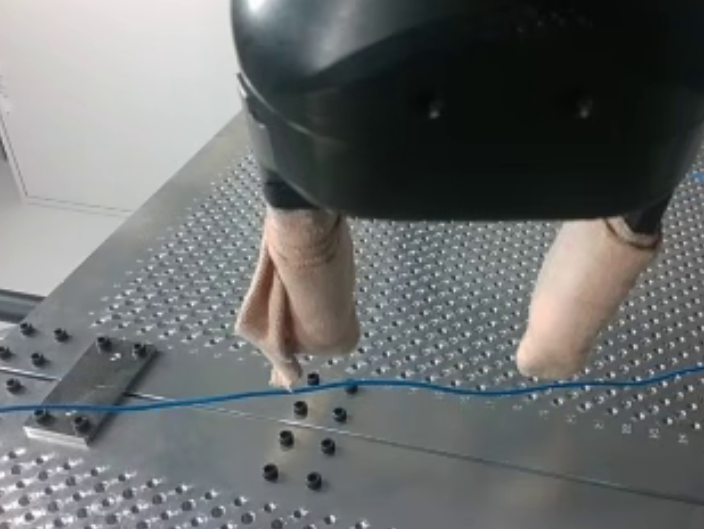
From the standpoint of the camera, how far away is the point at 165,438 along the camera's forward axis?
1.617 feet

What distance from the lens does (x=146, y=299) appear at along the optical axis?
62.5 cm

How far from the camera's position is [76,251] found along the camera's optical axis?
1880mm

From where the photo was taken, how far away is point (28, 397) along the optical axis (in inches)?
20.84

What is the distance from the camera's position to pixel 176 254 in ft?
2.238

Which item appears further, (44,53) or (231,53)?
(44,53)

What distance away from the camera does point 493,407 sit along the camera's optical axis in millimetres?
511

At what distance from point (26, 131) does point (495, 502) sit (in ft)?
6.038

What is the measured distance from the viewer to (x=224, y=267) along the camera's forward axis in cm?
66.3

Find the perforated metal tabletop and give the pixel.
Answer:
(488, 482)

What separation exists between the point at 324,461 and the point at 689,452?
0.846 ft

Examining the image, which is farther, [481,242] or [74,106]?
[74,106]

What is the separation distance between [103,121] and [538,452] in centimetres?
164.7

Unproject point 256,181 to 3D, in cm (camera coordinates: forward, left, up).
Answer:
(80.1, 10.8, 9.4)

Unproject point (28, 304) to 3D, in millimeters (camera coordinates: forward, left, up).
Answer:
(672, 299, -38)

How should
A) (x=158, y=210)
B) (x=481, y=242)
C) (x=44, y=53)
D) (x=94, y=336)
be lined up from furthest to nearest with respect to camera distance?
(x=44, y=53), (x=158, y=210), (x=481, y=242), (x=94, y=336)

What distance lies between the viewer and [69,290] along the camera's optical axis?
2.083ft

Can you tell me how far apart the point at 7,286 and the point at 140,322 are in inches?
52.47
